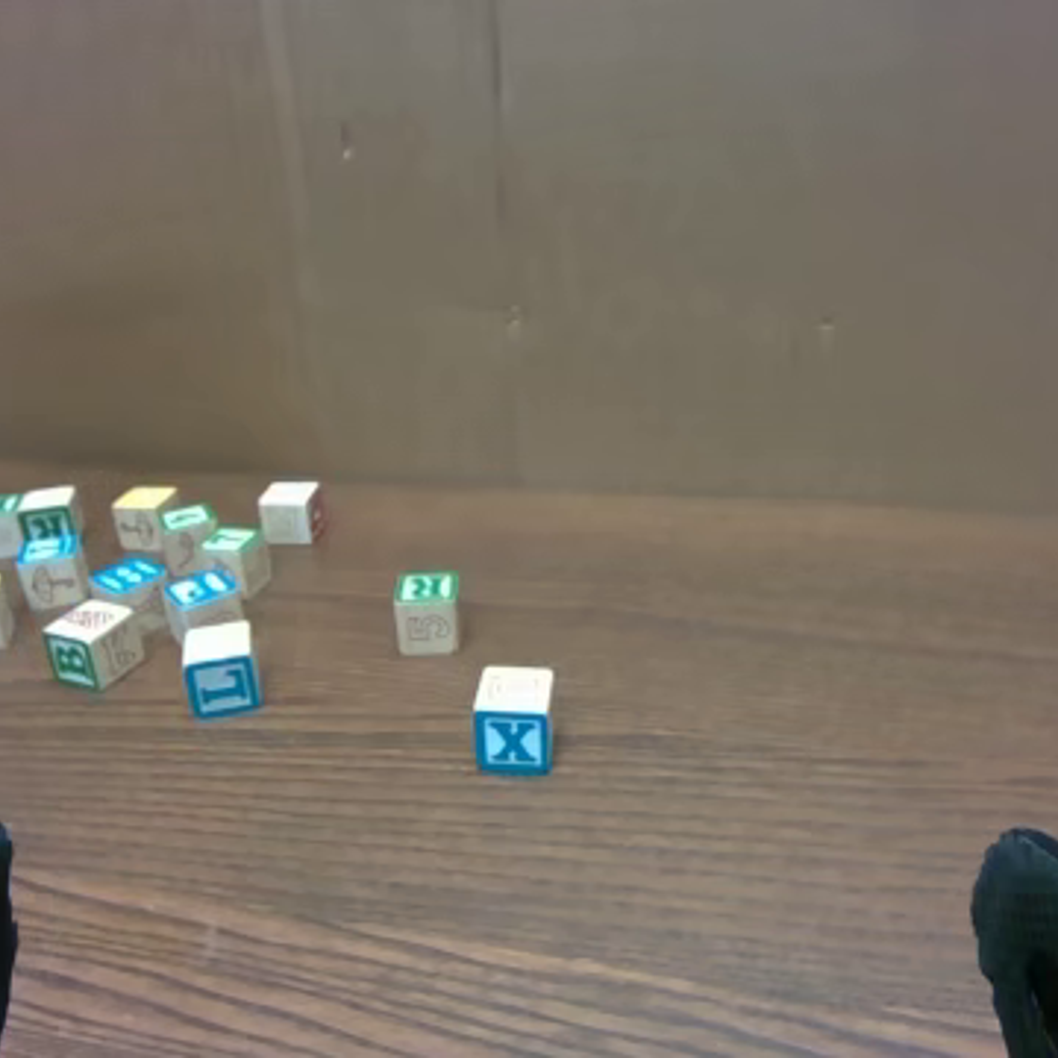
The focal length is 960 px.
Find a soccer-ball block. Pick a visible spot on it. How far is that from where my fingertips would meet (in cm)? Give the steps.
Where the fingertips would meet: at (518, 875), depth: about 9.5 cm
Soccer-ball block: at (512, 718), depth: about 37.6 cm
Ahead = object depth - fingertip depth = 37.6 - 9.5 = 28.1 cm
Right of the fingertips: about -0.3 cm
Down from the fingertips: about 4.1 cm
Total distance = sqrt(ahead^2 + right^2 + down^2) = sqrt(28.1^2 + (-0.3)^2 + 4.1^2) = 28.4 cm
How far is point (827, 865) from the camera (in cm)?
33.4
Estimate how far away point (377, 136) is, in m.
0.580
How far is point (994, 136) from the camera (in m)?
0.501
